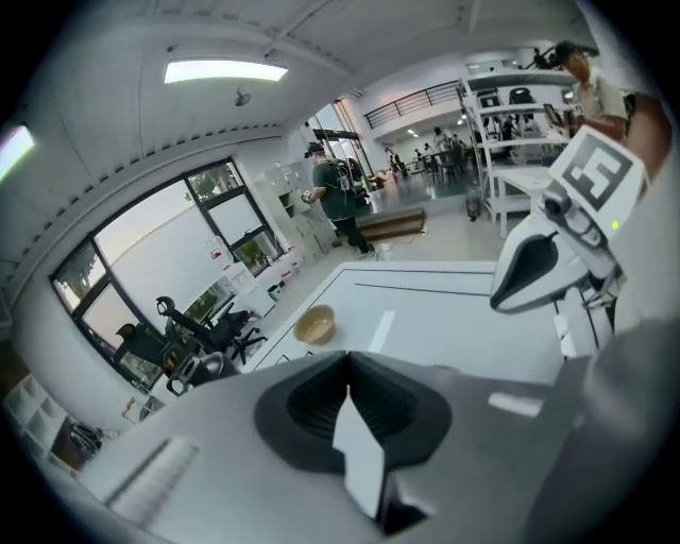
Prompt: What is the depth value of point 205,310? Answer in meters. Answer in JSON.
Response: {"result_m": 2.0}

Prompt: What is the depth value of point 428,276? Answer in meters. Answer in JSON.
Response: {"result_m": 0.4}

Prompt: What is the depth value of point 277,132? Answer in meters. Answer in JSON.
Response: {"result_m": 2.5}

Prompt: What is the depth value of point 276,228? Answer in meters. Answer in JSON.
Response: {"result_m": 2.8}

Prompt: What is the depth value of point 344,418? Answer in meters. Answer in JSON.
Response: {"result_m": 0.2}

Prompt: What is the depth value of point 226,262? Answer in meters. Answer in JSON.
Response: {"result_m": 1.9}

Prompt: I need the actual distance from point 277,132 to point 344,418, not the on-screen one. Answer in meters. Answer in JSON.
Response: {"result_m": 4.1}

